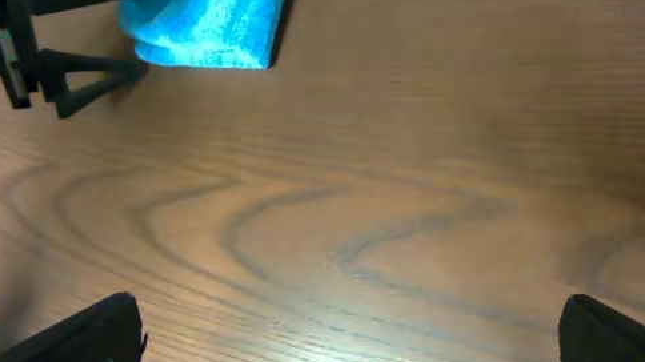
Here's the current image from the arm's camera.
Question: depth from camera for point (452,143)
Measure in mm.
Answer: 272 millimetres.

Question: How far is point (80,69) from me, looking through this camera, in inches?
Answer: 15 inches.

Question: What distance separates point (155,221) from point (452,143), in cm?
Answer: 25 centimetres.

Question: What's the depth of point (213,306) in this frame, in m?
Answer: 0.32 metres.

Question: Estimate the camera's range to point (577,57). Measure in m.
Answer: 0.25 metres.

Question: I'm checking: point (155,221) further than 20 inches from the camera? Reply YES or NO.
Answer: NO.

